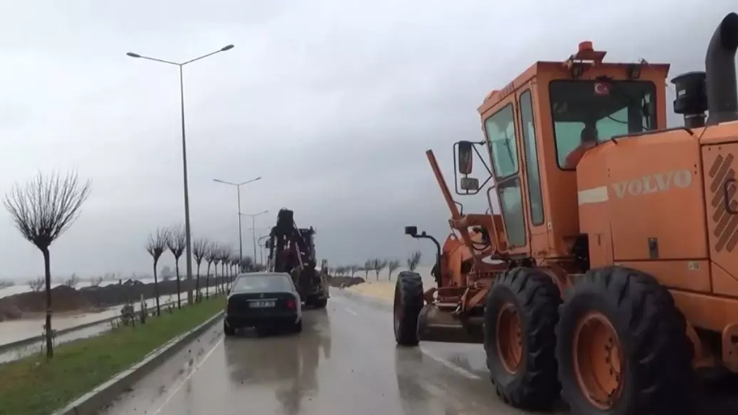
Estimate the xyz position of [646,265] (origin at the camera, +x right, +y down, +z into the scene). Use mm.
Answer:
(2194, 462, 5563)

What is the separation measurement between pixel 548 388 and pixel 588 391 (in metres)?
1.07

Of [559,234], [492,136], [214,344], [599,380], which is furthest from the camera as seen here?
[214,344]

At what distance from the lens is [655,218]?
5402 mm

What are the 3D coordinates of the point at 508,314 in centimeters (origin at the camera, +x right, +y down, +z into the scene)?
(149, 115, 752)

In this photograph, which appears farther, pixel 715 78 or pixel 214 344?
pixel 214 344

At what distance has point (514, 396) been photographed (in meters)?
7.01

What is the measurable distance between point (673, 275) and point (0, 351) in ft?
60.2

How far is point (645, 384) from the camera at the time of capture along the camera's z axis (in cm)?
483

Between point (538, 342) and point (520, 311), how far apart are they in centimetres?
37

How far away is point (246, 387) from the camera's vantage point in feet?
30.6

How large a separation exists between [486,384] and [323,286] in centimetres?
1946

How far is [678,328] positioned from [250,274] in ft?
45.0

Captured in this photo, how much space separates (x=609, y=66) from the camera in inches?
291

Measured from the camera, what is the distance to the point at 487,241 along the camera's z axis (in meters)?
10.2

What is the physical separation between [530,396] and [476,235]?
13.5 ft

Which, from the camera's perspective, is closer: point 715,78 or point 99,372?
point 715,78

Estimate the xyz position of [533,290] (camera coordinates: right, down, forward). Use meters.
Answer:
(1.61, 0.81, 6.84)

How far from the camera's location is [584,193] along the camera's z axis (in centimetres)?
657

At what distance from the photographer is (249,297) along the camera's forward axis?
16117mm

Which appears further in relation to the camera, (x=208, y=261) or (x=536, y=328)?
(x=208, y=261)

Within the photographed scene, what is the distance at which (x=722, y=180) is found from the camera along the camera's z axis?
4727 mm

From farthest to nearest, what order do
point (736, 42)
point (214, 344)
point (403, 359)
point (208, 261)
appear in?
point (208, 261) > point (214, 344) > point (403, 359) > point (736, 42)
